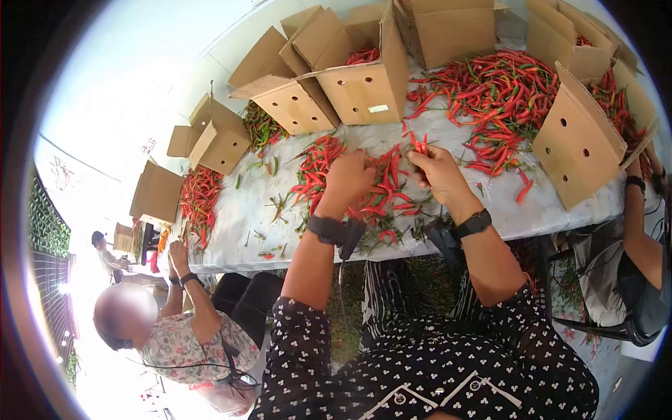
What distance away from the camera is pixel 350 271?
110.0 cm

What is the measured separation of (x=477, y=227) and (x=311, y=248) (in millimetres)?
245

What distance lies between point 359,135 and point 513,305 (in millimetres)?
467

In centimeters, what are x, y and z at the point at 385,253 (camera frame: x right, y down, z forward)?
(5.4, 5.7, 38.4)

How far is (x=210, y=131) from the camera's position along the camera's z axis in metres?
0.46

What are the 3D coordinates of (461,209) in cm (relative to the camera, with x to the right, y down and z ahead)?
(15.5, -1.9, 28.8)

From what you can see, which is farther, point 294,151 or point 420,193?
point 294,151

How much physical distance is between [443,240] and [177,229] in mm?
1030

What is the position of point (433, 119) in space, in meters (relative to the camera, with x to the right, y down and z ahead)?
(0.178, -0.235, 0.429)

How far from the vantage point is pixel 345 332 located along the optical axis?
0.99m

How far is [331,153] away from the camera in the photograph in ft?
1.54

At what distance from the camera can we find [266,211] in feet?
1.69

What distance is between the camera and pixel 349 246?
13.95 inches

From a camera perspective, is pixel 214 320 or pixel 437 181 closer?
pixel 437 181

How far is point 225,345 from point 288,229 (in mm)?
570

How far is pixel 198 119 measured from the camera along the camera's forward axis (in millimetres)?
605

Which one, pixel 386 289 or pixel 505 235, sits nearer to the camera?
pixel 505 235

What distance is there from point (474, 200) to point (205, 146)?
644 mm

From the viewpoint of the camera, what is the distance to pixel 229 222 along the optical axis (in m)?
0.56

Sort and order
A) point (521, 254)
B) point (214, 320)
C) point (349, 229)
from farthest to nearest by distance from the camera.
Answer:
point (521, 254) → point (214, 320) → point (349, 229)

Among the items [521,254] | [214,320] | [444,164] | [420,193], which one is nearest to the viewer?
[444,164]

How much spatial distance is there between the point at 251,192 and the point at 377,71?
0.46m

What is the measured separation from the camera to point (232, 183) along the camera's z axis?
0.62 meters
